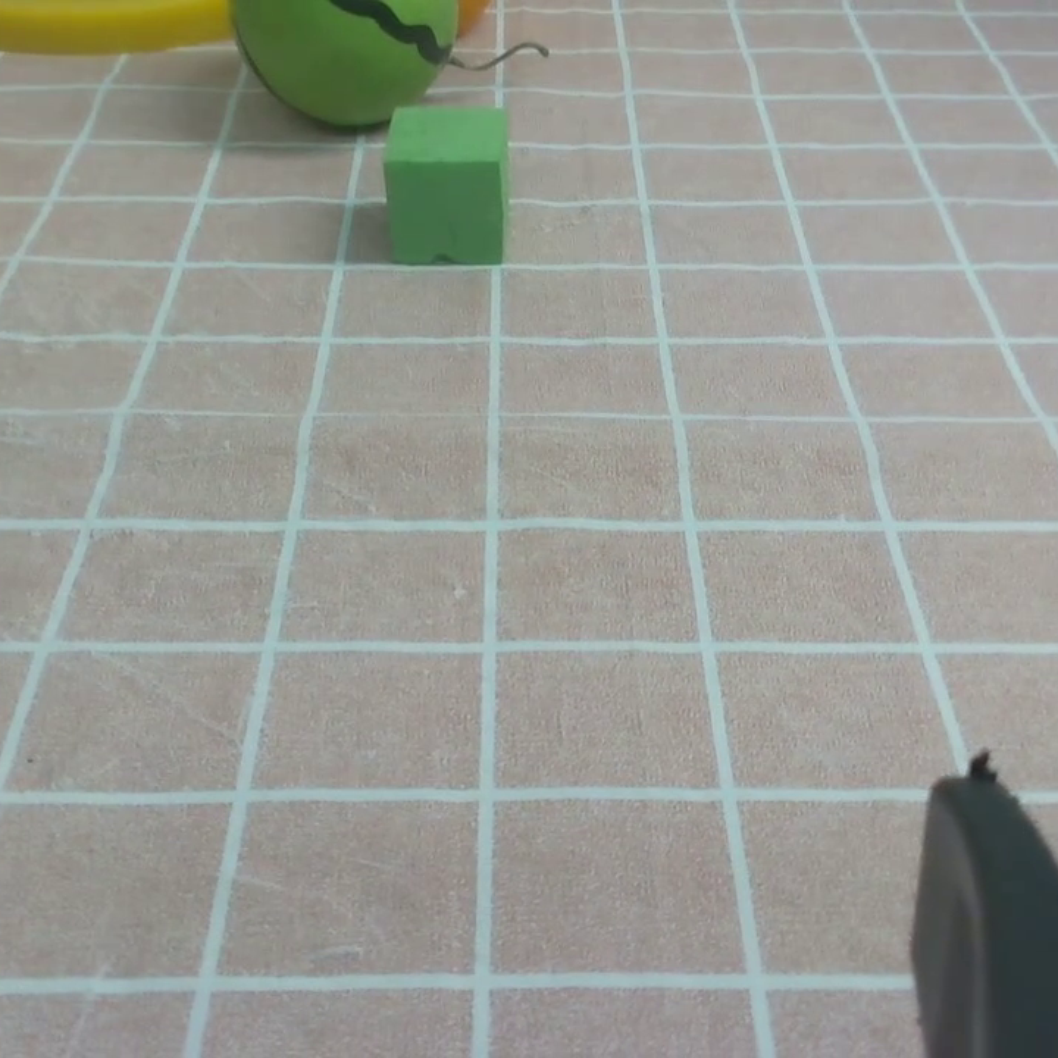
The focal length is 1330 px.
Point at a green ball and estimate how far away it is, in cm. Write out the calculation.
Position in the image: (348, 56)
Endpoints: (249, 65), (443, 65)
Size in pixels = 443 - 249 = 194 px
Real size ≈ 6.4 cm
Distance = focal length · real size / size in pixels = 1330 · 6.4 / 194 = 43.9 cm
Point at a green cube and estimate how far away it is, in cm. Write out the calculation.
Position in the image: (445, 144)
Endpoints: (445, 108), (445, 262)
Size in pixels = 262 - 108 = 154 px
Real size ≈ 4.5 cm
Distance = focal length · real size / size in pixels = 1330 · 4.5 / 154 = 38.9 cm
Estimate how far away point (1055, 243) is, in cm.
41.5
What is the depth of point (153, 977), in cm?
23.4
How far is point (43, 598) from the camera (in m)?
0.30
